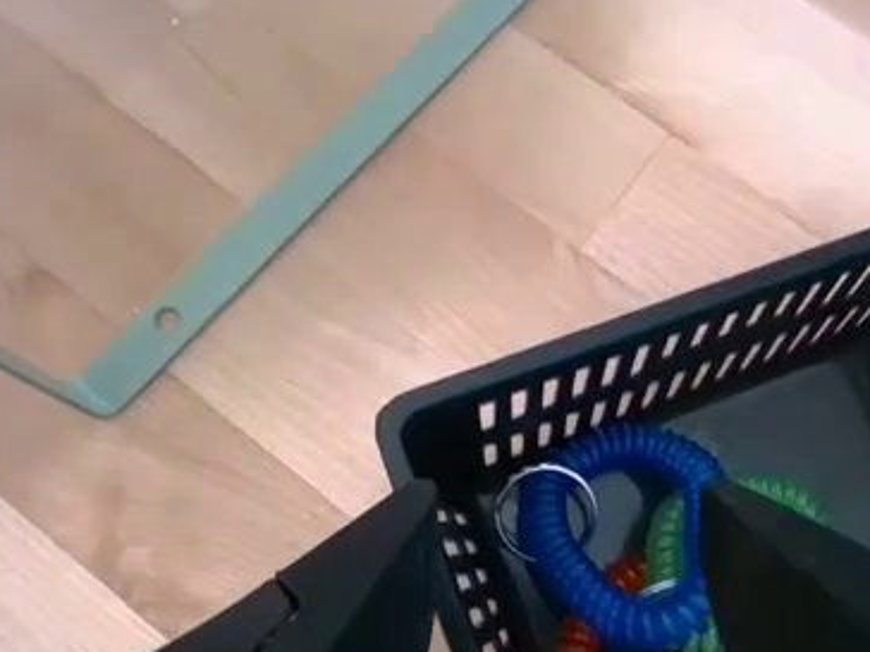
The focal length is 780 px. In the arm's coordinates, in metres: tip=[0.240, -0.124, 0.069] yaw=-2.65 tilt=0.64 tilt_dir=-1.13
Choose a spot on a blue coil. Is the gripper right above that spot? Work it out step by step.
Blue coil: pixel (648, 624)
Going straight down, the gripper lands at: (541, 551)
Error right in the image ≈ 0.022 m
Error up in the image ≈ -0.015 m
Image right, in the arm's axes = (cos(yaw), sin(yaw)) = (cos(-2.65), sin(-2.65)) = (-0.882, -0.472)
Image up, in the arm's axes = (-sin(yaw), cos(yaw)) = (0.472, -0.882)
Move = error right · image right + error up · image up = 0.022 · (-0.882, -0.472) + (-0.015) · (0.472, -0.882) = (-0.026, 0.003) m
Target = tip + move = (0.240, -0.124) + (-0.026, 0.003) = (0.214, -0.121) m
Length of the move = √((-0.026)² + 0.003²) = 0.026 m
Lined up (within 0.02 m)? 0.026 ≥ 0.02, so no
